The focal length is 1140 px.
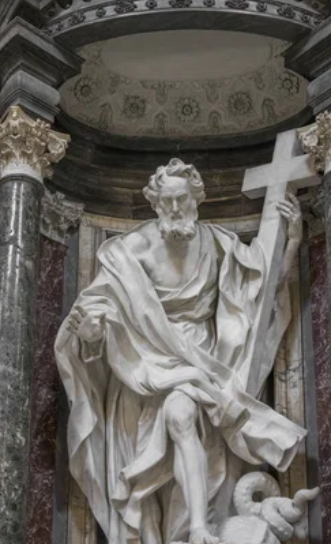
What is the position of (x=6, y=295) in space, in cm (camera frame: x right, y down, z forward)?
(-88, 13, 637)

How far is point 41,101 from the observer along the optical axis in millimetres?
6847

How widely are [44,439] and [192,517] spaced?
1165 mm

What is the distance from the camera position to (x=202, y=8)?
6753 millimetres

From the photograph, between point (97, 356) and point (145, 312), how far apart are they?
1.22 ft

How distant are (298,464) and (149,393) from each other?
1040mm

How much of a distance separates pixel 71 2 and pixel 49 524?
311 cm

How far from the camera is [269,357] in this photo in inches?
268

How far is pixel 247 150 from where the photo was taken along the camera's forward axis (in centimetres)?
770

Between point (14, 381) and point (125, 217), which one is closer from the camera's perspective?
point (14, 381)

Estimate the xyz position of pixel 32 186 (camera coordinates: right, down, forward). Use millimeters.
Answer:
(-779, -501, 6689)

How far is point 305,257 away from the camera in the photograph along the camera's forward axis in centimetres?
725

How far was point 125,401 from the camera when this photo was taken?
6.69 meters

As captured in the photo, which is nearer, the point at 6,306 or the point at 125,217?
the point at 6,306

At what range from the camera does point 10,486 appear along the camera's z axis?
5.95 metres

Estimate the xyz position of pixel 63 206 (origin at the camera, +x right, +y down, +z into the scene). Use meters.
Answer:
(-0.66, -0.42, 7.41)

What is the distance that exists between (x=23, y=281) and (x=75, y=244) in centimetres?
107

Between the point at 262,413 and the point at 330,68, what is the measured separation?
207cm

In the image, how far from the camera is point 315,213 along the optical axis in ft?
23.6

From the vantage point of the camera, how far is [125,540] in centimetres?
637
